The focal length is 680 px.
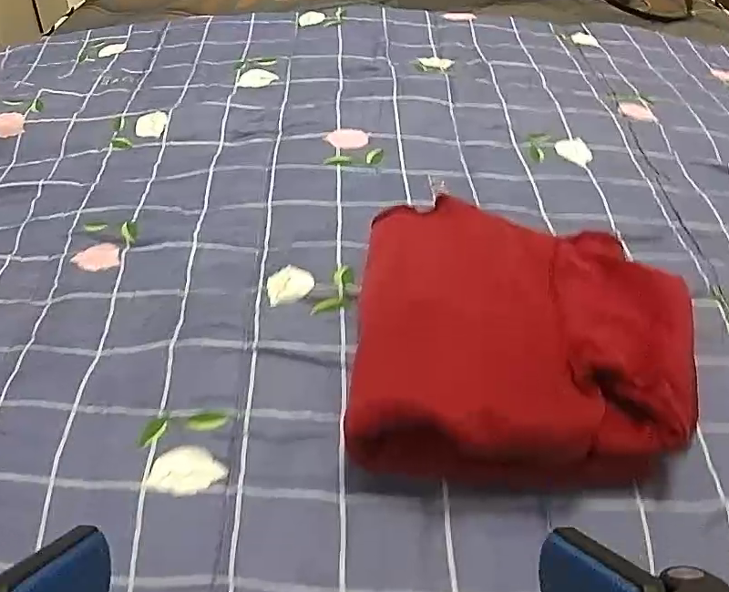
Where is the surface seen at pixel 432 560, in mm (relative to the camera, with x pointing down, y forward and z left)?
(161, 395, -43)

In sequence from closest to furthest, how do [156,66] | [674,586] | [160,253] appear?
[674,586]
[160,253]
[156,66]

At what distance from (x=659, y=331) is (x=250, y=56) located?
0.688 meters

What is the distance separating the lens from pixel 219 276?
1.938 ft

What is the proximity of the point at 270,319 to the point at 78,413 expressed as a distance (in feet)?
0.561

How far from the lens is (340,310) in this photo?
555 millimetres

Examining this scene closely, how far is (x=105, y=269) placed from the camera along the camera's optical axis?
606 mm

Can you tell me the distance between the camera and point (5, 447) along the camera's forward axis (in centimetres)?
44.9

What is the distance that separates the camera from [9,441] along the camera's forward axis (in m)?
0.454

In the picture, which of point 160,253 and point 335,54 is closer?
point 160,253

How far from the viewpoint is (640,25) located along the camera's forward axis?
1.126 metres

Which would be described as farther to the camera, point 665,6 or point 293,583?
point 665,6

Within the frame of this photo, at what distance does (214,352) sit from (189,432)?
7.8cm

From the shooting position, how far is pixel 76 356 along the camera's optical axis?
522mm

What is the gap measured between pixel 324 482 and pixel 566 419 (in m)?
0.162

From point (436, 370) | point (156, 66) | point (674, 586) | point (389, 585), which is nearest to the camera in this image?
point (674, 586)

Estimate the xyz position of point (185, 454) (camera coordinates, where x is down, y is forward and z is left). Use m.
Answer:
(0.109, 0.453, 0.125)

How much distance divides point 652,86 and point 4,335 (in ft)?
2.830

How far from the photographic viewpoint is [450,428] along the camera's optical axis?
40.0 cm

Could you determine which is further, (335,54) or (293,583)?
(335,54)

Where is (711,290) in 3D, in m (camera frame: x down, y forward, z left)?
(-0.012, 0.573, -0.321)

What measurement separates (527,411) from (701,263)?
31.6 cm

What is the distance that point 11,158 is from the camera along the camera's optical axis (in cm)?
76.4
